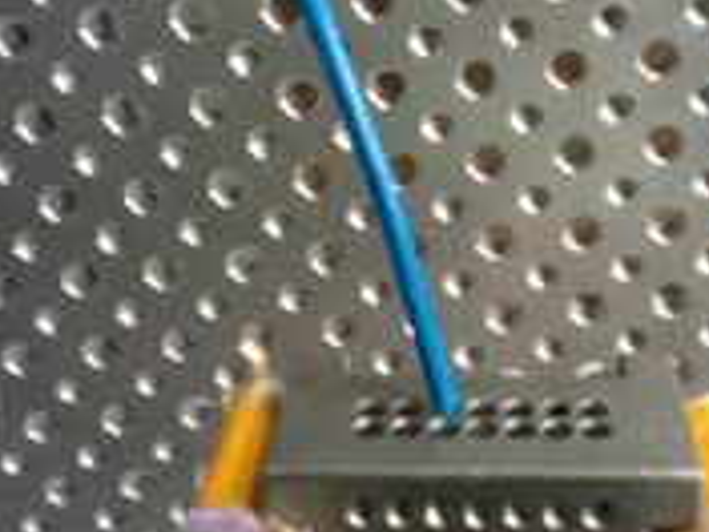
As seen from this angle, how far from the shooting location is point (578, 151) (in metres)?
0.275

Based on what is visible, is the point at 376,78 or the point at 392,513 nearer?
the point at 392,513

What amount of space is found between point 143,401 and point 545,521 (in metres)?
0.209

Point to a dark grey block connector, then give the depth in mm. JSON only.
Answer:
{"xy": [477, 473], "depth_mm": 115}

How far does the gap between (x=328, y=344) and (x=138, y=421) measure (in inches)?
2.14

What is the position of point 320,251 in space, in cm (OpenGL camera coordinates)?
(-0.8, 0.3, -29.2)

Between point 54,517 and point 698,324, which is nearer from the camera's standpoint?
point 698,324

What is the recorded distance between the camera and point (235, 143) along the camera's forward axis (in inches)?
10.98

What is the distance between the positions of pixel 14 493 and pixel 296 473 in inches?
9.10

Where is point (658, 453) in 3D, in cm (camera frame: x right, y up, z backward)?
(2.9, -1.8, -11.5)

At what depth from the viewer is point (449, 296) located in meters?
0.290

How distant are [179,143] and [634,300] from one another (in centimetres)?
11.3

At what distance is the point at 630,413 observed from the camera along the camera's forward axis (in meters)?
0.120

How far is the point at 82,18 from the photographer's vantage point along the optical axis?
10.65 inches

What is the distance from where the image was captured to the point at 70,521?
1.088 ft

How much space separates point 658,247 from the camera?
27.8cm

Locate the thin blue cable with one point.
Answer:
(328, 54)

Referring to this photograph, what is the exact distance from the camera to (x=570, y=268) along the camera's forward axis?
0.283 m

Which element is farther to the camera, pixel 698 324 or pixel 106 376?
pixel 106 376
